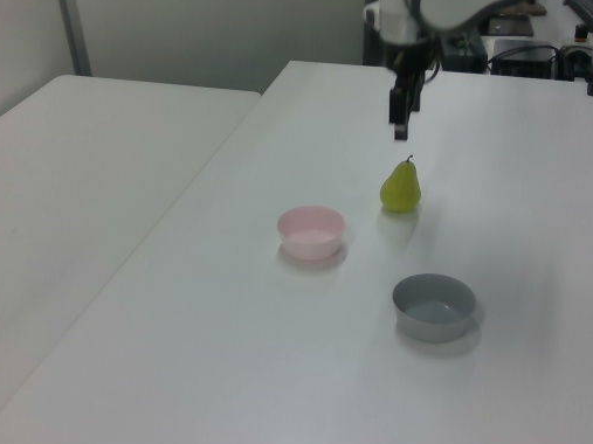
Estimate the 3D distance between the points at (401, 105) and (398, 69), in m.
0.057
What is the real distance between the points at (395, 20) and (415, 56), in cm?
6.9
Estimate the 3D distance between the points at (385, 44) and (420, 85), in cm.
11.7
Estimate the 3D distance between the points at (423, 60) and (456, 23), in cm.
17.2
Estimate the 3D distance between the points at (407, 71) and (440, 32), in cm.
15.7
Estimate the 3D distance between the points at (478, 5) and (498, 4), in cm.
2.4
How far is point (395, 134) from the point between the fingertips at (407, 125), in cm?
5.1
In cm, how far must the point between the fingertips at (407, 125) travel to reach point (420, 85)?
6.9
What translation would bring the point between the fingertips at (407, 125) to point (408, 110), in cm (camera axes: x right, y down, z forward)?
-1.4, -1.1, -7.2
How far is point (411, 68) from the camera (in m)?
1.106
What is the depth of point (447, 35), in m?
0.966
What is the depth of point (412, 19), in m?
1.047
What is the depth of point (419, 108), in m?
1.238
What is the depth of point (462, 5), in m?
0.911
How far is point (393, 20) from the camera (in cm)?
105.8
